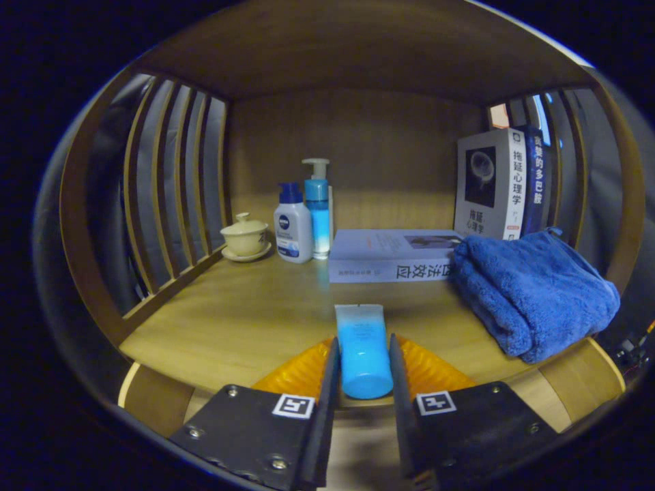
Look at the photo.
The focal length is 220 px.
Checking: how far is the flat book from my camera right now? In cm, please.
28.1

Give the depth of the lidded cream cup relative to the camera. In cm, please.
34.0

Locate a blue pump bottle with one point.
(316,208)

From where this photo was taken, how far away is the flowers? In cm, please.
not in view

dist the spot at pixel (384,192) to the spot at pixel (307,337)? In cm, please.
32.7

